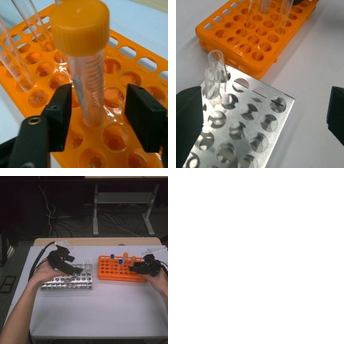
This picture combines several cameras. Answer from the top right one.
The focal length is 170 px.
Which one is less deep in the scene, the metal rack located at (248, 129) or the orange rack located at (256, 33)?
The metal rack
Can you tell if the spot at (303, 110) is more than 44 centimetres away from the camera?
No
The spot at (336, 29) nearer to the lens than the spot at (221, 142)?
No
